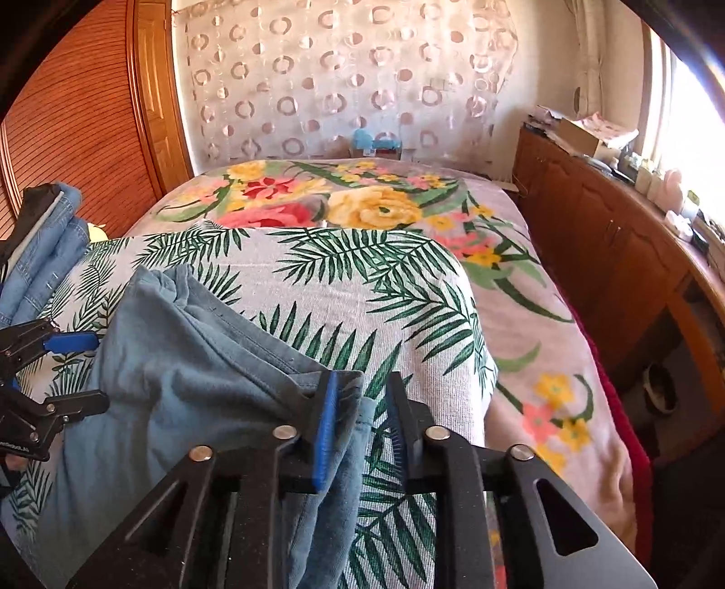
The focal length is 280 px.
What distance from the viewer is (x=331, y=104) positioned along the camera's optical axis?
1.441 m

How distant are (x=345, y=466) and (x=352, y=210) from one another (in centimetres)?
79.6

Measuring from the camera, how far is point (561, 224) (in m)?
1.080

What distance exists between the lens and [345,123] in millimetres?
1533

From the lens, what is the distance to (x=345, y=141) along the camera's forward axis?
1.619m

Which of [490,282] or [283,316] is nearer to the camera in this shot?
[283,316]

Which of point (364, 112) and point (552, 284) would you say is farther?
point (364, 112)

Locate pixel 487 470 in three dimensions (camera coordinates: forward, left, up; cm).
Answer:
(6.2, -3.5, -4.5)

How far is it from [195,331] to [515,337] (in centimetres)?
52.4

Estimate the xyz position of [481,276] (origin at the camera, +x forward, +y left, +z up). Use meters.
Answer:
(0.609, -0.282, 0.078)

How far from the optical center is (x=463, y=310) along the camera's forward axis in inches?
6.70

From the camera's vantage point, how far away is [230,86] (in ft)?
4.308

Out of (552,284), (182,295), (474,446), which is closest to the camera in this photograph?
(474,446)

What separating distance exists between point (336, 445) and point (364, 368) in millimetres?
49

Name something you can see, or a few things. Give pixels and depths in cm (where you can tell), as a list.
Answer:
- floral blanket (340, 204): 82.7 cm
- wooden wardrobe (82, 118)

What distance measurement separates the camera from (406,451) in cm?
7.0

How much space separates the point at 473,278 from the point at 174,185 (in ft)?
7.137

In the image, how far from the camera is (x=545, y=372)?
0.422 metres
